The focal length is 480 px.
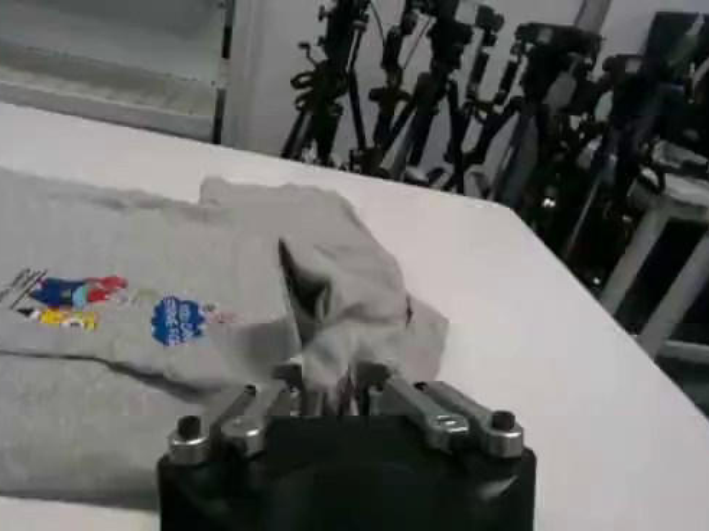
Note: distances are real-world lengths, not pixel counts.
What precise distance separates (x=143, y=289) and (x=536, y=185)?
1136 mm

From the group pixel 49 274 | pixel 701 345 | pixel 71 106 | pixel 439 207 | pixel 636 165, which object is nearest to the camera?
pixel 49 274

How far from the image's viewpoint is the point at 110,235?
1.321 feet

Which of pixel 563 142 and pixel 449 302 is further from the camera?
pixel 563 142

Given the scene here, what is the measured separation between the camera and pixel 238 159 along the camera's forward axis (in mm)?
669

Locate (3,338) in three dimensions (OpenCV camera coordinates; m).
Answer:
(-0.210, 0.043, 0.268)

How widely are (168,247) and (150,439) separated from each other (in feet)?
0.689

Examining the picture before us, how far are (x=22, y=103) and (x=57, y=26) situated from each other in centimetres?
41.3

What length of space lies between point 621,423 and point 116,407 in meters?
0.338

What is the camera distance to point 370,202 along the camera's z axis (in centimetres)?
63.2

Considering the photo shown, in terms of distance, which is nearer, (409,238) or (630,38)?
(409,238)

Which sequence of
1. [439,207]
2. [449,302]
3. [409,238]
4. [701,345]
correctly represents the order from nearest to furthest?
[449,302]
[409,238]
[439,207]
[701,345]

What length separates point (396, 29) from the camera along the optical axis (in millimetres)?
1131

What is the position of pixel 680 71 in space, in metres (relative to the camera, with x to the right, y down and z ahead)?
(0.769, -0.458, 1.191)

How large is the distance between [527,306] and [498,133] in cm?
113.6

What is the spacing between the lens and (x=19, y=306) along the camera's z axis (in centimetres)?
29.7

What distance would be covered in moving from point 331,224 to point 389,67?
78.0 cm

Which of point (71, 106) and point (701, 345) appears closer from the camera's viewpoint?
point (71, 106)

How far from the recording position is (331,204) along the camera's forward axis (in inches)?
22.25

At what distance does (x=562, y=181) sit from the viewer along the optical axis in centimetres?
131.5

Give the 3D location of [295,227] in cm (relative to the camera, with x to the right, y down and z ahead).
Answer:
(-6.2, -4.0, 49.5)

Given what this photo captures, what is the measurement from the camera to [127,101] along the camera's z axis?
1054 mm

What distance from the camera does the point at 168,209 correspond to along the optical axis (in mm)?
459
